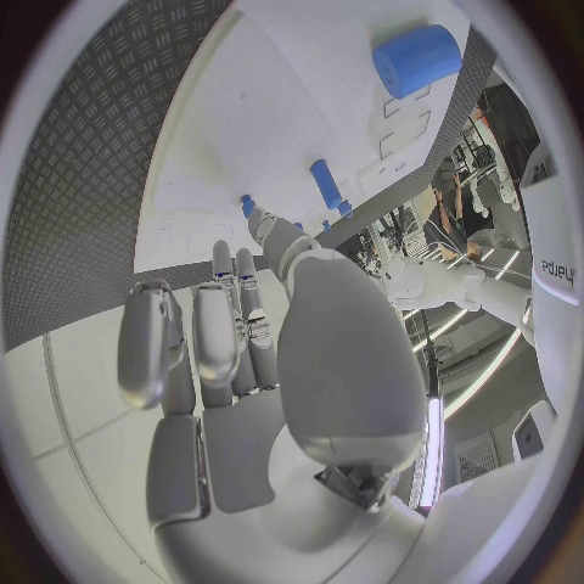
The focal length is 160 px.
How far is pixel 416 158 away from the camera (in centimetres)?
21.3

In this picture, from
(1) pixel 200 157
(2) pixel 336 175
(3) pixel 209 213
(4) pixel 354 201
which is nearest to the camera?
(1) pixel 200 157

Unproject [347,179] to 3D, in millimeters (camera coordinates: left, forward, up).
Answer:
(-90, 212, 133)

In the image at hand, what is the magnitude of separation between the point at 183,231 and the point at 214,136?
94 mm

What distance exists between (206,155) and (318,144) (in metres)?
0.100

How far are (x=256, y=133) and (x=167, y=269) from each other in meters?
0.188

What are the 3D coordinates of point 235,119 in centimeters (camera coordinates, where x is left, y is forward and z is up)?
(3.1, 7.7, 8.4)

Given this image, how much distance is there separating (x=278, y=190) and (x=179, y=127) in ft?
0.395

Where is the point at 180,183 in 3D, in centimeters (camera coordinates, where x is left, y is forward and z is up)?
(7.7, 9.5, 6.3)

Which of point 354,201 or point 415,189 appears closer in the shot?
point 354,201

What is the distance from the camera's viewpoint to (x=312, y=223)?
31.5 centimetres

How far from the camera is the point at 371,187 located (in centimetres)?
27.1

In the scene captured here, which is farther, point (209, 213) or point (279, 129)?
point (209, 213)

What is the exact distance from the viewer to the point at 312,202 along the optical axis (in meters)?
0.234

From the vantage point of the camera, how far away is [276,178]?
0.149 meters

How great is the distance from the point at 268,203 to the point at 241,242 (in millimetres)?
81

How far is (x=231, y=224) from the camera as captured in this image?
0.612ft

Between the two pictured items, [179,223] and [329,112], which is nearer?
[329,112]

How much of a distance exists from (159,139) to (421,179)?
575 millimetres

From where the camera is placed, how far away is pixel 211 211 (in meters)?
0.144

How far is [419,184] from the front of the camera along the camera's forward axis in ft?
1.217

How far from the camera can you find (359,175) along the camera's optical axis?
21.3 cm

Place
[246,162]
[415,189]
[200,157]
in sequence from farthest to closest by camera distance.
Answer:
[415,189] → [246,162] → [200,157]
